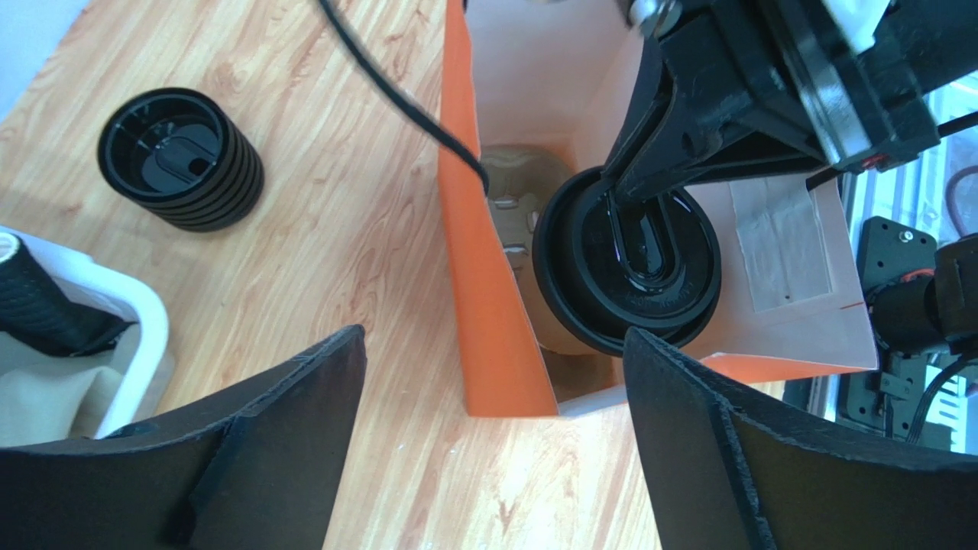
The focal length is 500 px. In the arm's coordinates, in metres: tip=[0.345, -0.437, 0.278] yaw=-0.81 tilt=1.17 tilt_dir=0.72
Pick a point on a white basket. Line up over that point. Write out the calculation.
White basket: pixel (96, 287)
Where the gripper would land: (468, 395)
Gap right in the picture ≈ -0.223 m
Gap up in the picture ≈ 0.053 m
Picture right, in the arm's axes = (cos(yaw), sin(yaw)) = (cos(-0.81), sin(-0.81)) = (0.689, -0.724)
Picture up, in the arm's axes = (-sin(yaw), cos(yaw)) = (0.724, 0.689)
Move = gap right × picture right + gap up × picture up = -0.223 × (0.689, -0.724) + 0.053 × (0.724, 0.689) = (-0.115, 0.198) m
Target = tip + move = (0.345, -0.437) + (-0.115, 0.198) = (0.230, -0.239) m
Distance to move = √((-0.115)² + 0.198²) = 0.229 m
Already lined up (within 0.02 m)? 0.229 ≥ 0.02, so no
